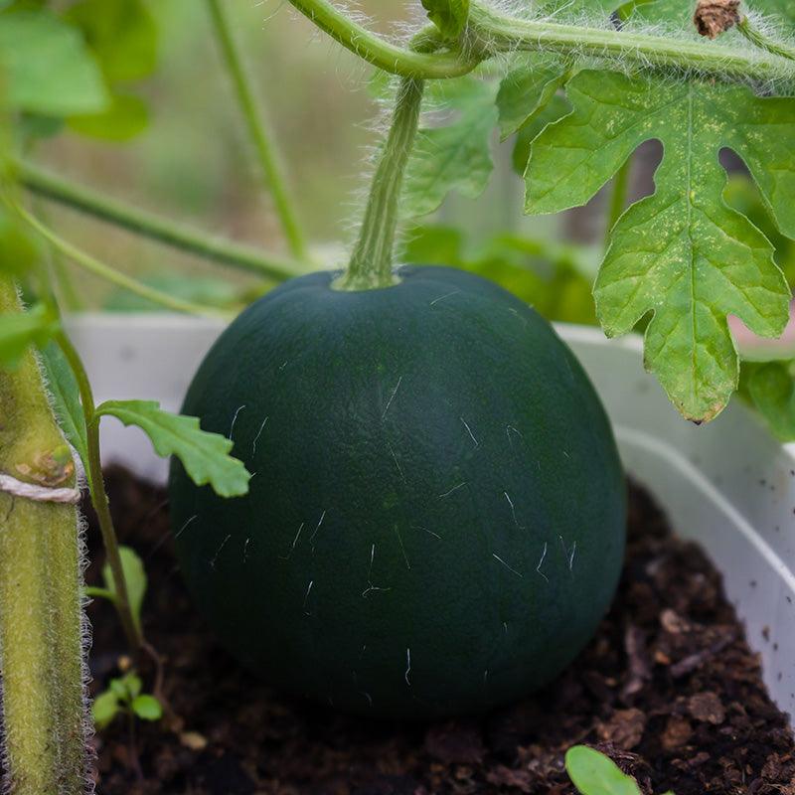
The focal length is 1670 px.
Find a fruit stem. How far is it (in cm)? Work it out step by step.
Position in the image: (386, 197)
Endpoints: (362, 288), (413, 79)
Span in the image = √((413 - 362)² + (288 - 79)²) = 215 px
True span ≈ 5.3 cm
Distance = focal length · true span / span in the image = 1670 · 5.3 / 215 = 41.2 cm
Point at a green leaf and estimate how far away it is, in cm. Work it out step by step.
Position in the image: (184, 444)
Endpoints: (108, 400), (247, 486)
Span in the image = √((247 - 108)² + (486 - 400)²) = 163 px
True span ≈ 3.4 cm
Distance = focal length · true span / span in the image = 1670 · 3.4 / 163 = 34.8 cm
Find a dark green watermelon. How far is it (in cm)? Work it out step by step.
Position in the image: (404, 497)
Endpoints: (277, 290), (520, 696)
Span in the image = √((520 - 277)² + (696 - 290)²) = 473 px
True span ≈ 11.3 cm
Distance = focal length · true span / span in the image = 1670 · 11.3 / 473 = 39.9 cm
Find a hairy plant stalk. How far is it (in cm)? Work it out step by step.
Position in the image: (153, 224)
Endpoints: (16, 174), (306, 271)
Span in the image = √((306 - 16)² + (271 - 174)²) = 306 px
True span ≈ 10.8 cm
Distance = focal length · true span / span in the image = 1670 · 10.8 / 306 = 58.9 cm
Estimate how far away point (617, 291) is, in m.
0.38
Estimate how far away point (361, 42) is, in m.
0.38
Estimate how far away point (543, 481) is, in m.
0.40
